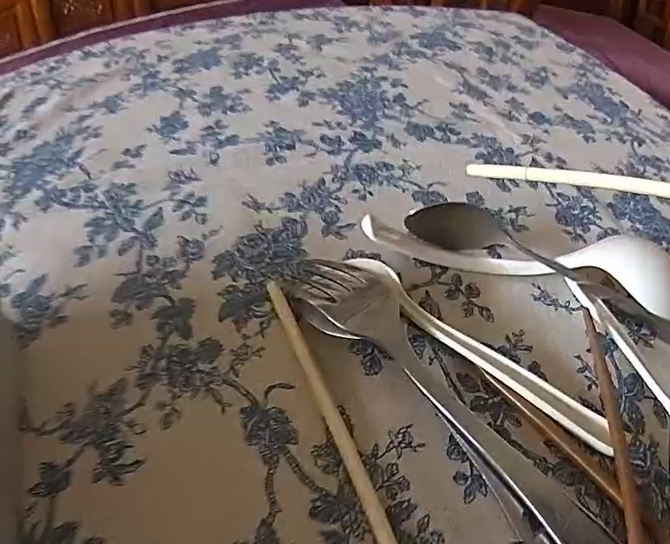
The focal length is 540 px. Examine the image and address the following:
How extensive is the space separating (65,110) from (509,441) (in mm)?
411

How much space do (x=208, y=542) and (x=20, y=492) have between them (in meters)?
0.07

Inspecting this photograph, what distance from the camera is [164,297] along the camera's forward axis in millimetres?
227

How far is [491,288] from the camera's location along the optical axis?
0.24 metres

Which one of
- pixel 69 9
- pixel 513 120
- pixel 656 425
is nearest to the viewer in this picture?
pixel 656 425

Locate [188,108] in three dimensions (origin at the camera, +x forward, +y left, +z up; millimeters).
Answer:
(375, 105, 126)

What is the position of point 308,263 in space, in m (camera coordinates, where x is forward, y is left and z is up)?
(0.244, 0.012, 0.004)

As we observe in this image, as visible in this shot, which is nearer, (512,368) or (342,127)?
(512,368)

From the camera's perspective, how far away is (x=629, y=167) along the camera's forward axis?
1.123 ft

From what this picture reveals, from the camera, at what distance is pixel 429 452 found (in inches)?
6.86

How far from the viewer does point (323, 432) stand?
7.06 inches

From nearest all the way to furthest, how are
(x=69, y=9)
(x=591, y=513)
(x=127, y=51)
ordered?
(x=591, y=513) → (x=127, y=51) → (x=69, y=9)

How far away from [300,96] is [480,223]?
0.20 meters

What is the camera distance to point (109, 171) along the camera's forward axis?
308mm

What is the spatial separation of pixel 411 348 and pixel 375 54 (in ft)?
1.14

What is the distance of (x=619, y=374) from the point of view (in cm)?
20.2

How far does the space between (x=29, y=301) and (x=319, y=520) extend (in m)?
0.17

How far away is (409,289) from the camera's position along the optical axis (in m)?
0.23

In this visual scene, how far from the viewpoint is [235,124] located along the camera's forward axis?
1.151 feet

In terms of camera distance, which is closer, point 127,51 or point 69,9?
point 127,51

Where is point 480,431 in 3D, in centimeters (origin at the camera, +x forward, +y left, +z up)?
(18.0, -5.3, -5.5)

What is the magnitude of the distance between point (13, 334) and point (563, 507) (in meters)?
0.23

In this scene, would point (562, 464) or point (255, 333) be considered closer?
point (562, 464)
